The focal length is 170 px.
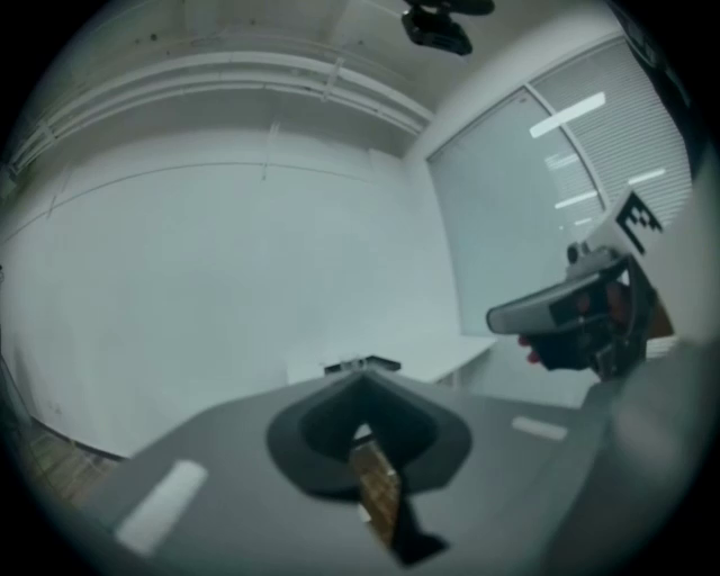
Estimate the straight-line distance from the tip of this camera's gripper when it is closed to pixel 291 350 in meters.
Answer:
0.94

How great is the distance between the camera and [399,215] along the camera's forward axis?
4.659 ft

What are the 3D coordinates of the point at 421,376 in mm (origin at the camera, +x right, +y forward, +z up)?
(237, 612, -358)

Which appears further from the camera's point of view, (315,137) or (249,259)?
(315,137)

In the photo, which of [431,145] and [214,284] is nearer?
[214,284]

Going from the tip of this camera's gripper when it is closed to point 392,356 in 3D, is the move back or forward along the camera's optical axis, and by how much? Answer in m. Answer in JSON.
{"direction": "forward", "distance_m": 0.815}

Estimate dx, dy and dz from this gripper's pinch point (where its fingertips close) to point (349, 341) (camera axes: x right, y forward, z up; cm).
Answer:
(-8.9, 94.8, -29.8)

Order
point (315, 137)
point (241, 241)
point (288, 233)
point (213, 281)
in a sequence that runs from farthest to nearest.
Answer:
1. point (315, 137)
2. point (288, 233)
3. point (241, 241)
4. point (213, 281)

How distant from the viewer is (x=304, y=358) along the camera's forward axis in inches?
36.13

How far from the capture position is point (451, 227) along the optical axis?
121.3 centimetres

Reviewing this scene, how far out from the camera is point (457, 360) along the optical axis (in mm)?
697

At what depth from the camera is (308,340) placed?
3.102 ft

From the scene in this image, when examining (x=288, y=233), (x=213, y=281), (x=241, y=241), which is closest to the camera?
(x=213, y=281)

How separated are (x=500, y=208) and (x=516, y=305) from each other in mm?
1202

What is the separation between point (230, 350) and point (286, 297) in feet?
1.41

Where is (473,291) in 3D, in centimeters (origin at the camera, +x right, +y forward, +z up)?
(79.8, 109.3, -3.6)

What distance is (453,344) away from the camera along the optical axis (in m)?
0.93

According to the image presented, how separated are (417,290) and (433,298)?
0.498 ft

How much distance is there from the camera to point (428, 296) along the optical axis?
56.45 inches

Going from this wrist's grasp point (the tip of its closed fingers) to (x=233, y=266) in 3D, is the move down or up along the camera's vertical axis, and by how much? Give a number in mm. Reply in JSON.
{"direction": "up", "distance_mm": 170}

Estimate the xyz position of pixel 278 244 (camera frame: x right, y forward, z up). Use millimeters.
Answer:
(-499, 939, 253)

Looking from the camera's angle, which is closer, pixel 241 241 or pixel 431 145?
pixel 241 241

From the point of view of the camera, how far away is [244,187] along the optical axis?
2.856ft

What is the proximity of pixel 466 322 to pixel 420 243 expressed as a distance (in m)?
0.79

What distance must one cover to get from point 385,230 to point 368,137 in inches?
43.95

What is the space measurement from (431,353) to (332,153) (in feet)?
5.44

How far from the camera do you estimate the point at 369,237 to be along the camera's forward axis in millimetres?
1237
